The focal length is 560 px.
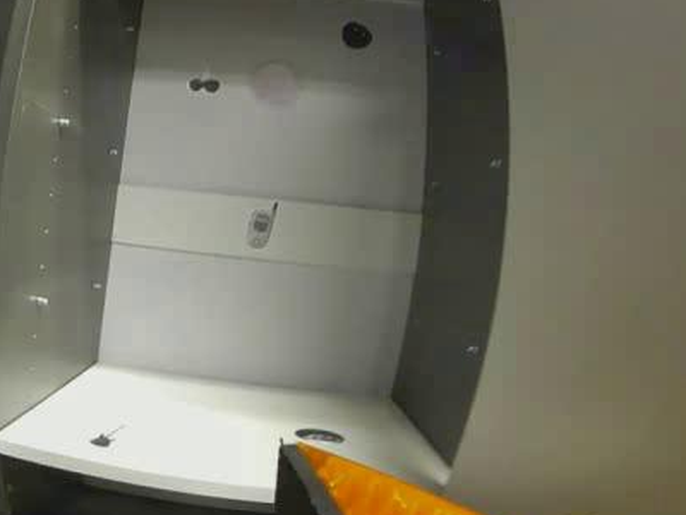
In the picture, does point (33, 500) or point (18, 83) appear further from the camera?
point (33, 500)

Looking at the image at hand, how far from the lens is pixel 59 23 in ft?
1.14

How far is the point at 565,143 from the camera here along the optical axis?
0.31 metres

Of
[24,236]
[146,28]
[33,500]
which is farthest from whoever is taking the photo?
[146,28]

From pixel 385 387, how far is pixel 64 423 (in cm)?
36.7

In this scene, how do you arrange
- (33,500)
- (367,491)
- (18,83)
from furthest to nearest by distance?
(33,500)
(18,83)
(367,491)

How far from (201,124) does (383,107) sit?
0.22 meters

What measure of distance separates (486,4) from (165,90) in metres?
0.38

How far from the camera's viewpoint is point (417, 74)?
63.5 centimetres

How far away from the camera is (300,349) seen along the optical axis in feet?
2.04

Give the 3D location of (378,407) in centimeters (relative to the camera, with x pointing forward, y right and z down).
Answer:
(58.0, 4.7, 18.1)

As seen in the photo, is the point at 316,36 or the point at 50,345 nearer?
the point at 50,345

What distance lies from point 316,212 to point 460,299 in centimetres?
21.7

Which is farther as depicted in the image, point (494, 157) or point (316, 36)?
point (316, 36)

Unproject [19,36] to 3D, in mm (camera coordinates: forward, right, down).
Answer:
(297, -210, -173)

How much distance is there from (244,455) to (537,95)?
36.2 cm

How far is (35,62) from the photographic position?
1.041 ft

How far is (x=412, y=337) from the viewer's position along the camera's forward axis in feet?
1.97

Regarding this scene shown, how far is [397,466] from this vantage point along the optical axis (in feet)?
1.40

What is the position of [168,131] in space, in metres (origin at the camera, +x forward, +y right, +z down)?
(0.590, -0.195, -0.165)

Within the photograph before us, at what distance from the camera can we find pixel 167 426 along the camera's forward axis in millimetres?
438

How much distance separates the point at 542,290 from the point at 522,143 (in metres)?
0.11

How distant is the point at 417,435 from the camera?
1.657 ft
